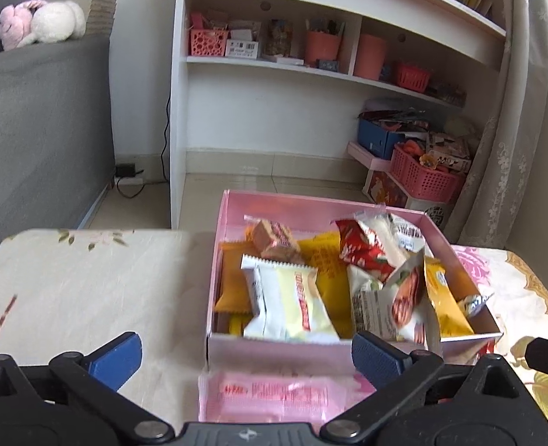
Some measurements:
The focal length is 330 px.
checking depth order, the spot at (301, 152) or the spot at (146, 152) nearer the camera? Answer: the spot at (146, 152)
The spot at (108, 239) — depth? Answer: about 320mm
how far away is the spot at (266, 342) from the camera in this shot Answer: about 196mm
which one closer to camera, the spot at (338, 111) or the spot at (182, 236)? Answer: the spot at (182, 236)
